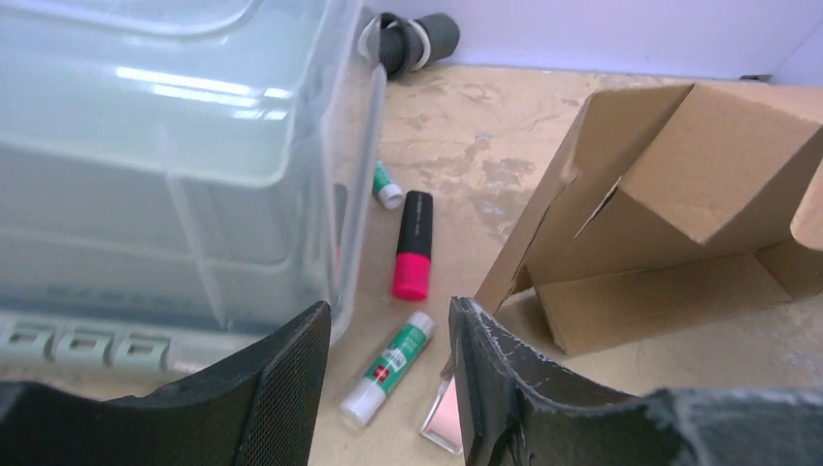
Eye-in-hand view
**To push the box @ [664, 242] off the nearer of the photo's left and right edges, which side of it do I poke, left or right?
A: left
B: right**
A

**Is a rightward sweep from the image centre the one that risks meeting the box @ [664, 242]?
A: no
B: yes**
B

